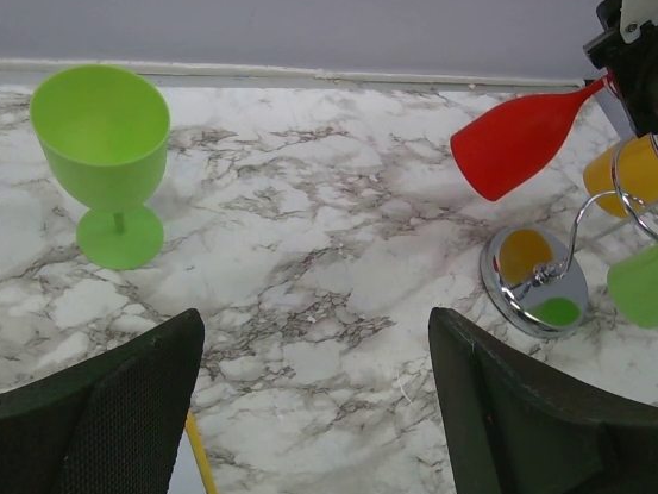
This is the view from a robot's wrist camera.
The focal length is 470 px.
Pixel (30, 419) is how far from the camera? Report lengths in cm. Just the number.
6.6
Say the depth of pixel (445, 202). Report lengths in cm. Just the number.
59.3
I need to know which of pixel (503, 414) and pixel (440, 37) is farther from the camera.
pixel (440, 37)
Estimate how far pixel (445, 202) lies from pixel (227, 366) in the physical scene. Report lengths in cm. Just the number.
33.9
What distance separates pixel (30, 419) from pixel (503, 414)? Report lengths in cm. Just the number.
7.8
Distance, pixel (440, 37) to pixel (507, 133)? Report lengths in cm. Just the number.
30.2
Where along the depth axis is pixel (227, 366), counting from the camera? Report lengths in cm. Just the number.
41.6
